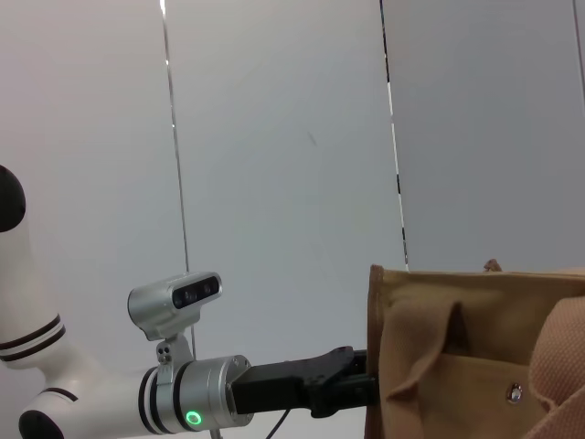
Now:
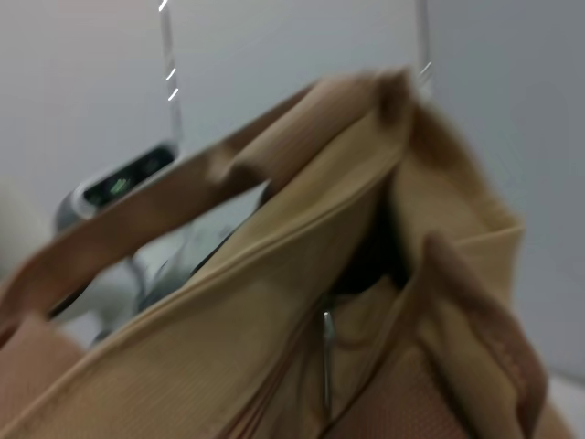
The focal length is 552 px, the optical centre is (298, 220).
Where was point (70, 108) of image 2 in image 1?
[92, 148]
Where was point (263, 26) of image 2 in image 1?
[265, 84]
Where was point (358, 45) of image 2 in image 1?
[346, 103]
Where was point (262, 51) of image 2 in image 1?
[264, 105]
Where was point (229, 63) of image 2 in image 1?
[235, 114]
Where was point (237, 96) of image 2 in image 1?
[240, 143]
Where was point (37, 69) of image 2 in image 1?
[65, 113]
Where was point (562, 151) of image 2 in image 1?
[520, 198]
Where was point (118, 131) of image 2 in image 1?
[133, 169]
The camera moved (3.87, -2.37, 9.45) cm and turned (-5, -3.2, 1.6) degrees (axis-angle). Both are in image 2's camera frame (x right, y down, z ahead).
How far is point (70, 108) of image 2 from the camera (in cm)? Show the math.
In image 1: (92, 148)
Lens distortion: small
Corrected for the turn = (92, 148) rotated by (5, 3.2, -1.6) degrees = (121, 106)
Disparity in x = 121 − 70 = 51 px
Pixels from centre = 121 − 298 = -177 px
Depth = (focal length × move right − pixels from centre × move ahead) / disparity = (552 × 3.87 − (-177) × 9.45) / 51 = (2136.24 − (-1672.65)) / 51 = 3808.89 / 51 = 74.7 cm
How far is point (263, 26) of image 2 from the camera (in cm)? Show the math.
In image 1: (265, 84)
Lens distortion: small
Corrected for the turn = (265, 84) rotated by (5, 3.2, -1.6) degrees = (291, 33)
Disparity in x = 291 − 263 = 28 px
Pixels from centre = 291 − 298 = -7 px
Depth = (focal length × move right − pixels from centre × move ahead) / disparity = (552 × 3.87 − (-7) × 9.45) / 28 = (2136.24 − (-66.15)) / 28 = 2202.39 / 28 = 78.7 cm
